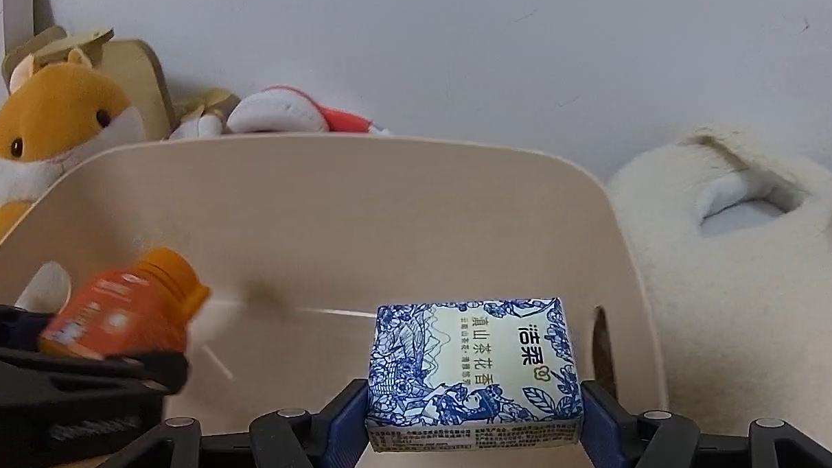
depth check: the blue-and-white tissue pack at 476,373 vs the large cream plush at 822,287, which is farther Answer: The more distant is the large cream plush.
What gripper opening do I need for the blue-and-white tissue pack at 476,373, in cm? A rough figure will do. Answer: Roughly 6 centimeters.
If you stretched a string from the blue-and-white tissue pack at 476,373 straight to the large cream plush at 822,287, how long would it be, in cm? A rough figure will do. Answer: Close to 14 centimeters.
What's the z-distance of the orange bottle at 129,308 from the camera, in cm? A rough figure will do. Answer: Roughly 18 centimeters.
